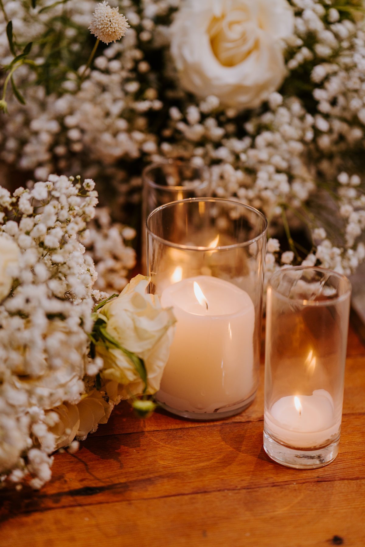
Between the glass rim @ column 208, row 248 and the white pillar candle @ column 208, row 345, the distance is 7.9 cm.
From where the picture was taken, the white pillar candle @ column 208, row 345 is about 60.1 cm away.
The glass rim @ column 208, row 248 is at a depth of 56.8 cm.
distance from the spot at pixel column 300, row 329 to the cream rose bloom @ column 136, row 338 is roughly 11.6 cm
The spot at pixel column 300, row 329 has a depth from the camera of 56.5 cm.
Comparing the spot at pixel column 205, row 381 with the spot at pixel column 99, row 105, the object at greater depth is the spot at pixel column 99, row 105.
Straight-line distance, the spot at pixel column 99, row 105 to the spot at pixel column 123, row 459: 38.5 cm.
